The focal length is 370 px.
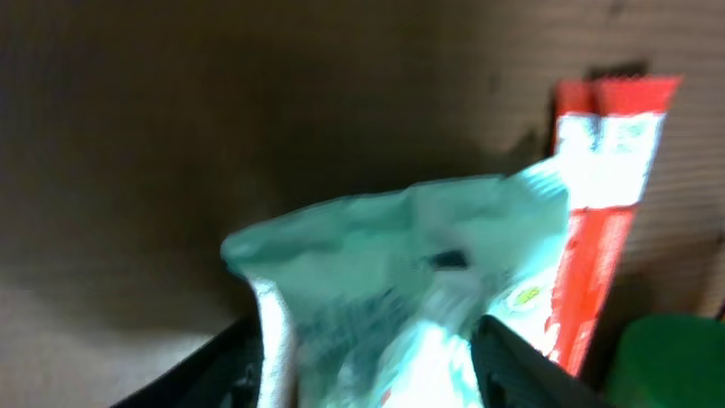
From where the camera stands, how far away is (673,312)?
155mm

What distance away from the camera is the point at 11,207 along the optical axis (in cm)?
7.1

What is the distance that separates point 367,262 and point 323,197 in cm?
2.0

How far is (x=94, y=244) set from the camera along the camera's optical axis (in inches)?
3.08

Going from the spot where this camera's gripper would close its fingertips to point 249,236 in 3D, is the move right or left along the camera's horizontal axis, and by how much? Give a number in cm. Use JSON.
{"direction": "left", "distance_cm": 2.6}

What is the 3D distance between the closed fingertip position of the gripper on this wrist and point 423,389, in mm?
20

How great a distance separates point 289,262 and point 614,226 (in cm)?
9.4

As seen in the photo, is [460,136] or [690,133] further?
[690,133]

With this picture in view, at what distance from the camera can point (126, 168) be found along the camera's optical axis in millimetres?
75

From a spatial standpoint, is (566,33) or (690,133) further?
(690,133)

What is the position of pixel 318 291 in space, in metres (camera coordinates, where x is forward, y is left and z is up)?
(0.080, 0.010, -0.019)

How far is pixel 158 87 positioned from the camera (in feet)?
0.235

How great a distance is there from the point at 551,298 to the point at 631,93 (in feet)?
0.199

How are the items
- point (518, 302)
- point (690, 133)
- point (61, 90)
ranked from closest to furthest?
point (61, 90) → point (518, 302) → point (690, 133)

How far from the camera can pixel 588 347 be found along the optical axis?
146mm

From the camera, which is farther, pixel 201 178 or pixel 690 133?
pixel 690 133

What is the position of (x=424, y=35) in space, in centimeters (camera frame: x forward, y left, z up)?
(8.3, -1.3, 3.8)

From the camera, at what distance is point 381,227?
0.084 m

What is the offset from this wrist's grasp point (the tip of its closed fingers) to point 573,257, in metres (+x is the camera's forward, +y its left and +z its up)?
(0.011, -0.062, 0.018)

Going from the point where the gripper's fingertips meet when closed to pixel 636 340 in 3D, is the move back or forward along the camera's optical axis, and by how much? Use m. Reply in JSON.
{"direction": "forward", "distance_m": 0.038}

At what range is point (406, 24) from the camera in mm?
81

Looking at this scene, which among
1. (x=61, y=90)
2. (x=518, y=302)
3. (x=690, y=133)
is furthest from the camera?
(x=690, y=133)

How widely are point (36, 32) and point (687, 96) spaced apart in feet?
0.541

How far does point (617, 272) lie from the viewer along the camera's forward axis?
134 millimetres

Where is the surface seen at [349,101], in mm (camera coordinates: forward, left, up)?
(83, 4, 23)

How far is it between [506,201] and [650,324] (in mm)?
103

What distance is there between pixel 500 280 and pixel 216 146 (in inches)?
2.77
